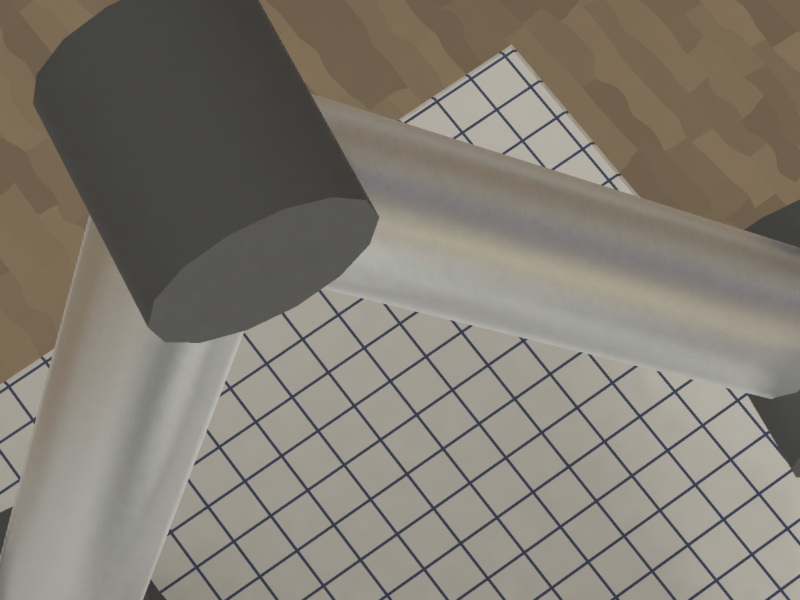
<question>Is the distance from the camera to the spot at pixel x=141, y=597 greater than the distance to the spot at pixel x=713, y=569?</question>
<answer>no</answer>
<question>the camera and the spot at pixel x=770, y=258 less than 2000 millimeters apart?</question>
<answer>yes</answer>
<question>What is the depth value of the spot at pixel x=483, y=383 in mm?</question>
<answer>1105</answer>
